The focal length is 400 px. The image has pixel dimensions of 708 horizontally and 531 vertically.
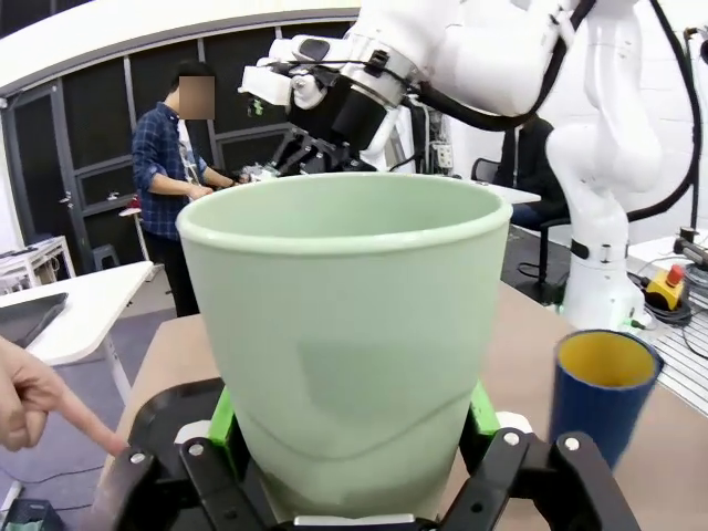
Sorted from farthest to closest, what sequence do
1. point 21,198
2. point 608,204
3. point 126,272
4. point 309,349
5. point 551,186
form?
point 21,198 → point 551,186 → point 126,272 → point 608,204 → point 309,349

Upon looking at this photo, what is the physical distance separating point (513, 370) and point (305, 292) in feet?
1.383

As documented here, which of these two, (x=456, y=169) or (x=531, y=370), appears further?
(x=456, y=169)

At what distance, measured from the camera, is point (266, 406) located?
0.277ft

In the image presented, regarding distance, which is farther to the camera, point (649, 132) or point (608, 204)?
point (608, 204)

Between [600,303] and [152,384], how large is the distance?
73.7 cm

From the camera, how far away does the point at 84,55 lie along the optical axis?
133.39 inches

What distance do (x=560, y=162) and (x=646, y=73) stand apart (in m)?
2.424

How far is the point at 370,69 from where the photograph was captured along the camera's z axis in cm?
35.2

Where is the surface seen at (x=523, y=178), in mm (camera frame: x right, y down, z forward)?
(1072, -597, 2319)

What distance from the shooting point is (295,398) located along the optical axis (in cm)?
8.0

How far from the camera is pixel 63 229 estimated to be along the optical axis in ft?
13.549

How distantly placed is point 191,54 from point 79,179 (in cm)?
203.8

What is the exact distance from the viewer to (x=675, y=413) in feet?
0.964

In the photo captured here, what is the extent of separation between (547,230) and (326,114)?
8.151ft

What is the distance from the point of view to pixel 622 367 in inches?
9.84

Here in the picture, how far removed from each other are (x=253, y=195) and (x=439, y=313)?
3.03 inches

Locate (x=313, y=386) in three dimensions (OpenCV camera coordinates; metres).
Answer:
(-0.008, 0.022, 0.077)

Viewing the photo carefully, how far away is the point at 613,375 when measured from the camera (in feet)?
0.845

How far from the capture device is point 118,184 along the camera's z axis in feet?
13.793

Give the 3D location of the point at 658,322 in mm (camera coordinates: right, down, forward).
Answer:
(647, 103, 670)

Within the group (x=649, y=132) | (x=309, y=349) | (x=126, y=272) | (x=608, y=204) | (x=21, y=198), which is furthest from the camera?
(x=21, y=198)

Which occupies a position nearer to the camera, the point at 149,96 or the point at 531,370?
the point at 531,370
